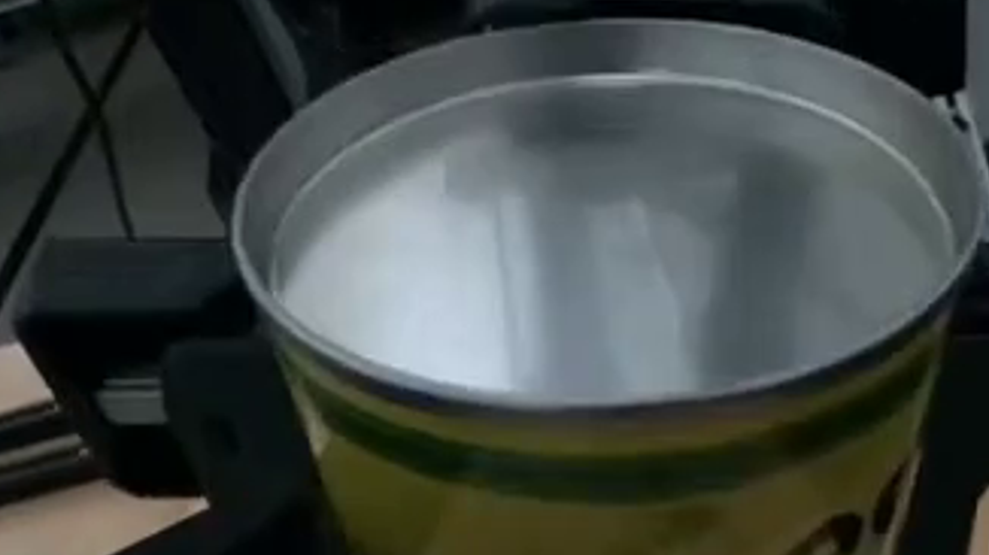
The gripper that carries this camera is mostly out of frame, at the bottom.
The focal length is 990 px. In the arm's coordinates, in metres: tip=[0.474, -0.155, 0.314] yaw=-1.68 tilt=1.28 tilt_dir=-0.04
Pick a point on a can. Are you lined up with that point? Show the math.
Can: at (605, 232)
Going straight down, the gripper lands at: (686, 531)
Gap right in the image ≈ -0.001 m
Gap up in the image ≈ 0.002 m
Image right, in the arm's axes = (cos(yaw), sin(yaw)) = (cos(-1.68), sin(-1.68)) = (-0.109, -0.994)
Image up, in the arm's axes = (-sin(yaw), cos(yaw)) = (0.994, -0.109)
Move = gap right * image right + gap up * image up = -0.001 * (-0.109, -0.994) + 0.002 * (0.994, -0.109) = (0.002, 0.001) m
New position = tip + move = (0.474, -0.155) + (0.002, 0.001) = (0.476, -0.154) m
Length of the move = sqrt(0.002^2 + 0.001^2) = 0.002 m
Lined up (within 0.02 m)? 0.002 < 0.02, so yes
